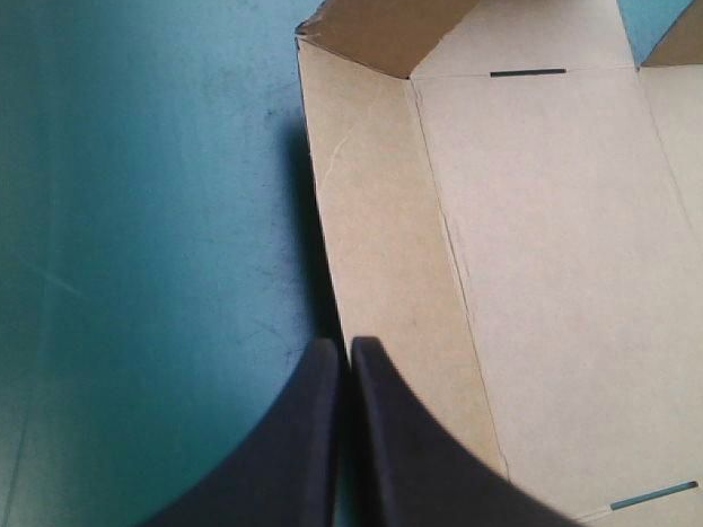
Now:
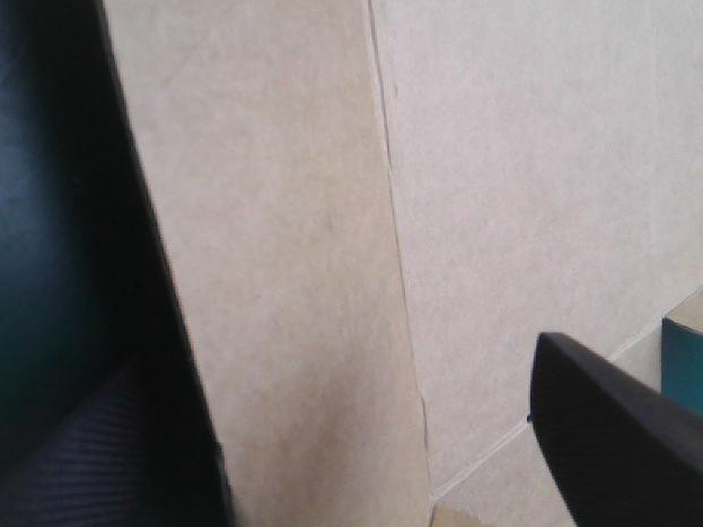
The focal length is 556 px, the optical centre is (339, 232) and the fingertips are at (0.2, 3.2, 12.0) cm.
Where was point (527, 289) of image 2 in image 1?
[594, 403]
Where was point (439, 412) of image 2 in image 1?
[521, 473]
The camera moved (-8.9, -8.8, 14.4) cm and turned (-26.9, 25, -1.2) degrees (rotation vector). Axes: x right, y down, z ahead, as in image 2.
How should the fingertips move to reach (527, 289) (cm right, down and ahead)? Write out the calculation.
In image 1: (594, 403)
Lens distortion: small
Corrected for the turn = (594, 403) rotated by (26.9, -25, 1.2) degrees = (328, 131)
Shift in x = 328 - 527 = -199 px
Pixels from centre = 328 - 339 = -11 px
Depth = (focal length * move right - pixels from centre * move ahead) / shift = (556 * (-8.9) - (-11) * 14.4) / (-199) = (-4948.4 - (-158.4)) / (-199) = -4790 / (-199) = 24.1 cm
Right of the camera = (x - centre x) * depth / focal length = (527 - 339) * 24.1 / 556 = 8.1 cm
Down from the camera = (y - centre y) * depth / focal length = (289 - 232) * 24.1 / 556 = 2.5 cm
From the fingertips = (right, down, depth) - fingertips = (8.1, 2.5, 24.1) - (0.2, 3.2, 12.0) = (7.9, -0.7, 12.1) cm
Is that point where the fingertips would close? no
